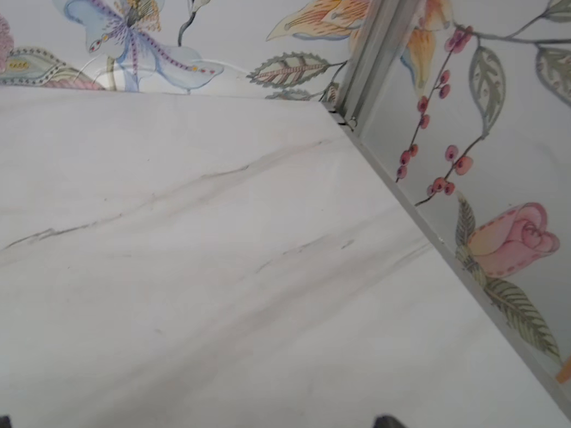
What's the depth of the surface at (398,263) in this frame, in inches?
About 11.4 inches.
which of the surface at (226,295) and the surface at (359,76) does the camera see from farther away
The surface at (359,76).
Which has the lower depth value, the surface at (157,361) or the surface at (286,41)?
The surface at (157,361).
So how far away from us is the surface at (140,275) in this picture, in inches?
About 8.2 inches.
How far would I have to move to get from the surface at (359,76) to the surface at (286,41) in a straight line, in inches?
About 3.9 inches.
